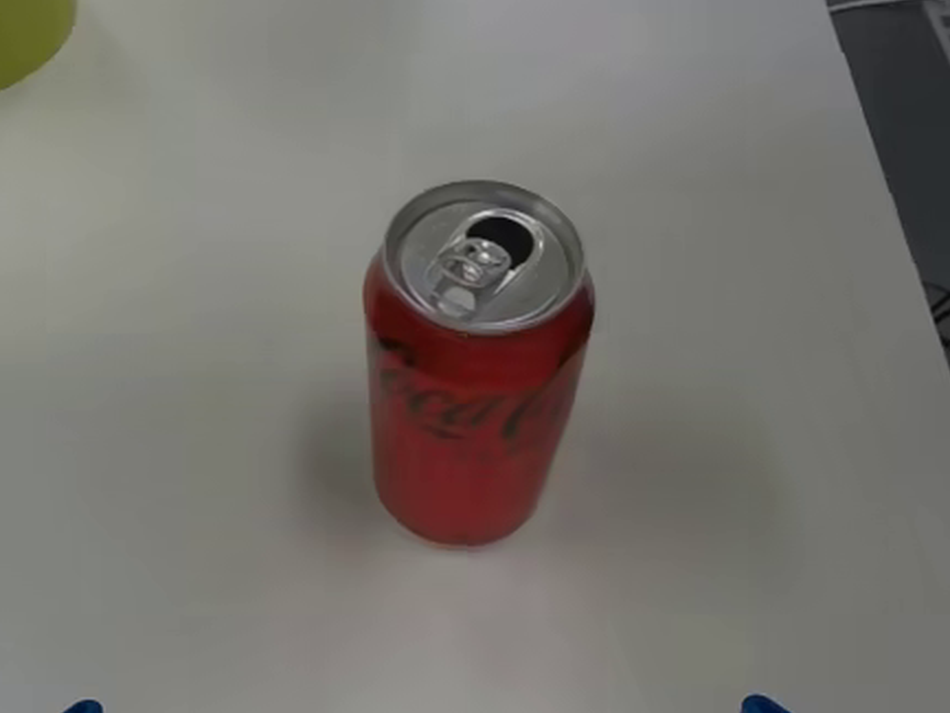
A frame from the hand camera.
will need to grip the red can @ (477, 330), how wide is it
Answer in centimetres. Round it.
About 6 cm

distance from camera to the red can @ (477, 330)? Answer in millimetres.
About 220 mm

